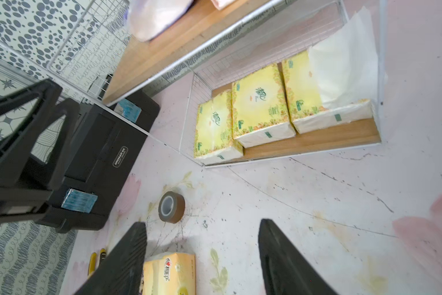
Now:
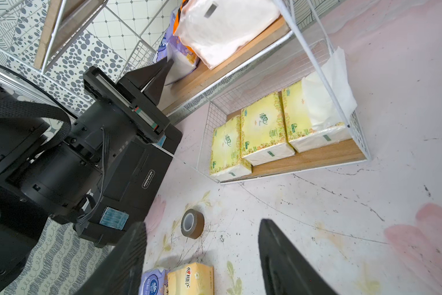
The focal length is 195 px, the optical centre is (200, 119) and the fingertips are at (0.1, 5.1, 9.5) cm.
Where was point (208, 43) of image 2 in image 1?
out of view
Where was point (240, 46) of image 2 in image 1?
out of view
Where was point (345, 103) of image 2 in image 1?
[371, 75]
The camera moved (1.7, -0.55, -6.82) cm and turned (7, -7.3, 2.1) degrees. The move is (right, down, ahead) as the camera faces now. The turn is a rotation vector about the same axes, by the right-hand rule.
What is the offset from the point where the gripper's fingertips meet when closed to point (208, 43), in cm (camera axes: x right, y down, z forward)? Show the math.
Same point in image 1: out of view, so can't triangulate
Estimated depth ≈ 20.0 cm
Right of the camera ≈ 0.8 cm
Down from the camera ≈ -7.3 cm
From the fingertips = (right, down, depth) - fingertips = (0.8, -7.3, 20.0) - (0.1, 5.1, 9.5) = (0.7, -12.4, 10.5) cm
Between the fingers? no
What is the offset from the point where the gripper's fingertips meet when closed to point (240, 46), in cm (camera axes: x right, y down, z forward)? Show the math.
Same point in image 1: out of view, so can't triangulate
Estimated depth ≈ 19.9 cm
Right of the camera ≈ 4.1 cm
Down from the camera ≈ -7.0 cm
From the fingertips = (right, down, depth) - fingertips = (4.1, -7.0, 19.9) - (0.1, 5.1, 9.5) = (4.0, -12.1, 10.4) cm
Between the fingers? no
